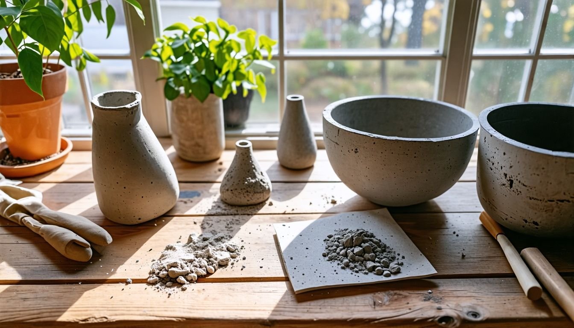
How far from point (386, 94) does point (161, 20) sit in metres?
0.66

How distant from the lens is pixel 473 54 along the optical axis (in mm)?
1079

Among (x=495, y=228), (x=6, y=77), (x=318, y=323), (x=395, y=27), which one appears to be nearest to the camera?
(x=318, y=323)

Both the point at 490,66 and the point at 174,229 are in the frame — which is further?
the point at 490,66

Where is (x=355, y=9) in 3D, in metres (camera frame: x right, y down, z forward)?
(0.19, -0.42, 1.09)

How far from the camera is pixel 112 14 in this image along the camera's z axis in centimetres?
89

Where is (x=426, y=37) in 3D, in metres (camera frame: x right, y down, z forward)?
(0.38, -0.35, 1.10)

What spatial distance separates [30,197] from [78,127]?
1.41 feet

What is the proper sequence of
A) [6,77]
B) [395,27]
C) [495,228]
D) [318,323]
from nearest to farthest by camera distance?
[318,323]
[495,228]
[6,77]
[395,27]

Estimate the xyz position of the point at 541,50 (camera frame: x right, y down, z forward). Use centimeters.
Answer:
(68, -30, 108)

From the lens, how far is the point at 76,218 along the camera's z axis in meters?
0.73

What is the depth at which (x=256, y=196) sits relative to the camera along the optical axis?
847 mm

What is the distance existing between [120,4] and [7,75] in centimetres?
32

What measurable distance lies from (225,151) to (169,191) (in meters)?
0.36

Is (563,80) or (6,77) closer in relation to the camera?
(6,77)

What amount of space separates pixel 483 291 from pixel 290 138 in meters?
0.54

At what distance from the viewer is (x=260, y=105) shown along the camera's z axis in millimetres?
1207

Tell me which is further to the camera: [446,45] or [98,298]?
[446,45]

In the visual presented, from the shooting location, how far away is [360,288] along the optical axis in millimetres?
623

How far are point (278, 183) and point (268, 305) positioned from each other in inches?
15.7

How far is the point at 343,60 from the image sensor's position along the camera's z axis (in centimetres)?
112

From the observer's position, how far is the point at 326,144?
2.64 ft

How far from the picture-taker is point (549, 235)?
0.66m
